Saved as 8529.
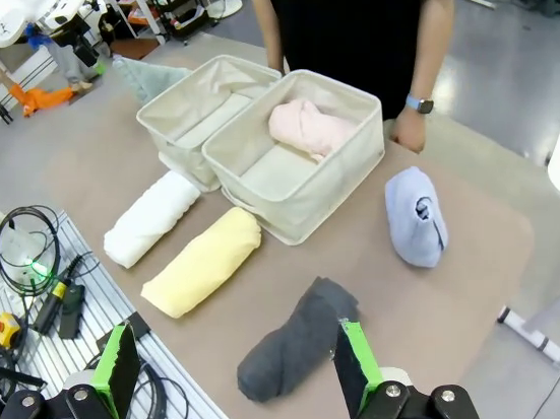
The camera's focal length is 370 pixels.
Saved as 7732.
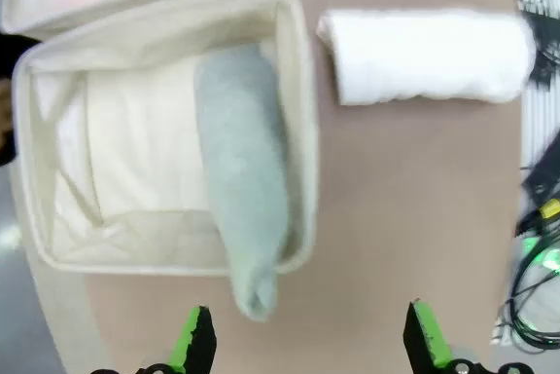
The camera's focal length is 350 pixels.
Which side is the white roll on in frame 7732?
Right
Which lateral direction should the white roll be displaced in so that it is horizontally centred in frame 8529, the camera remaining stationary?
Right
